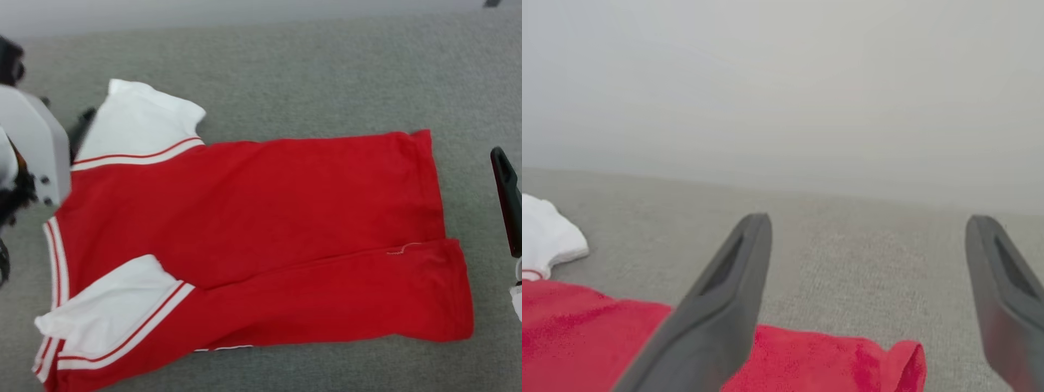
Depth of the surface at x=678, y=33 from the viewer?
Roughly 574 millimetres
Please report the distance between the lens and the surface at x=901, y=209.
Roughly 425 millimetres
Please tell me the depth of the surface at x=957, y=126 as seen from the camera.
Roughly 548 millimetres
At what distance from the camera does the surface at x=812, y=64 appear?
Roughly 552 millimetres
Can you estimate how far the surface at x=957, y=126 is from the surface at x=901, y=209?
Roughly 182 millimetres
How far does the camera sit from the surface at x=837, y=228?
Roughly 411 millimetres
Please determine how far apart the surface at x=837, y=228 and the surface at x=812, y=64 are.
Roughly 225 millimetres
Can you tell how far the surface at x=1035, y=72 is from the camera?
Roughly 491 millimetres
